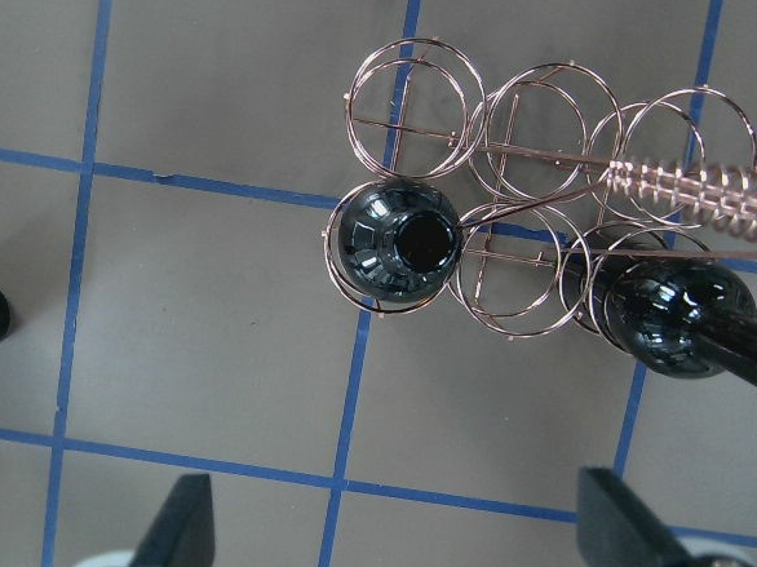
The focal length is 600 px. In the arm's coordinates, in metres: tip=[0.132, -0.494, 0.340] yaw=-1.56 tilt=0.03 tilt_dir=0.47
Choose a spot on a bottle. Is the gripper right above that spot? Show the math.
Bottle: at (399, 233)
Going straight down, the gripper lands at: (368, 306)
Error right in the image ≈ 0.009 m
Error up in the image ≈ 0.066 m
Image right, in the arm's axes = (cos(yaw), sin(yaw)) = (cos(-1.56), sin(-1.56)) = (0.011, -1.000)
Image up, in the arm's axes = (-sin(yaw), cos(yaw)) = (1.000, 0.011)
Move = error right × image right + error up × image up = 0.009 × (0.011, -1.000) + 0.066 × (1.000, 0.011) = (0.066, -0.008) m
Goal = tip + move = (0.132, -0.494) + (0.066, -0.008) = (0.198, -0.502) m
Length of the move = √(0.066² + (-0.008)²) = 0.066 m
Lined up (within 0.02 m)? 0.066 ≥ 0.02, so no
